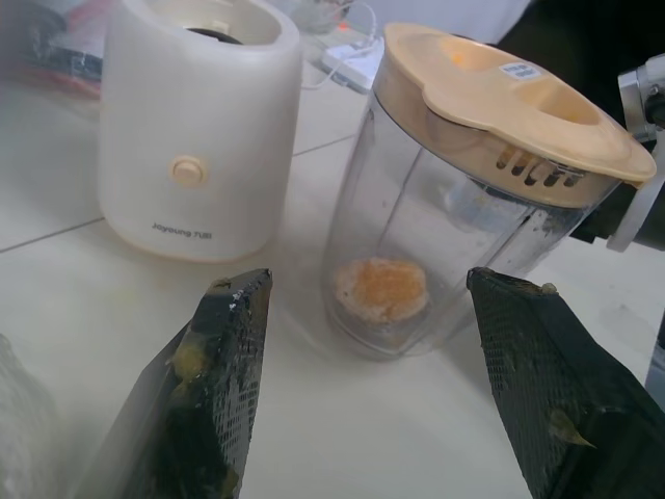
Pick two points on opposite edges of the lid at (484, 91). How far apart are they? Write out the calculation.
Actual span ≈ 10.8 cm
Opposite edges: (385, 58), (638, 144)
Span in pixels = √((638 − 385)² + (144 − 58)²) = 267 px
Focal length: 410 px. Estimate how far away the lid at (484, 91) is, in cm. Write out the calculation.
Depth = focal length × actual span / span in pixels = 410 × 10.8 / 267 = 16.6 cm
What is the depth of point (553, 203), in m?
0.159
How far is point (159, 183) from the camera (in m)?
0.251
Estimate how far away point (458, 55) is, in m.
0.198
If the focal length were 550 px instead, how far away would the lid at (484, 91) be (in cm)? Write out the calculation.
Depth = focal length × actual span / span in pixels = 550 × 10.8 / 267 = 22.2 cm
